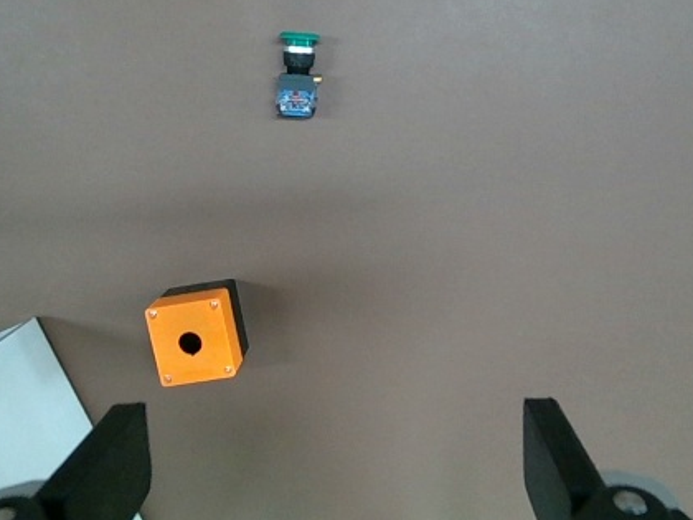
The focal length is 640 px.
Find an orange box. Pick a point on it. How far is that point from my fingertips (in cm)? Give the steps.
Where the fingertips would meet: pixel (336, 411), depth ≈ 16.4 cm
Orange box: pixel (197, 329), depth ≈ 59.0 cm
Ahead = object depth − fingertip depth = 59.0 − 16.4 = 42.6 cm
Right of the fingertips ≈ -15.7 cm
Down from the fingertips ≈ 7.9 cm
Distance = √(ahead² + right² + down²) = √(42.6² + (-15.7)² + 7.9²) = 46.1 cm
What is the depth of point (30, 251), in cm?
64.3
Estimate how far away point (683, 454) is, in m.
0.669
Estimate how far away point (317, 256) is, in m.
0.641
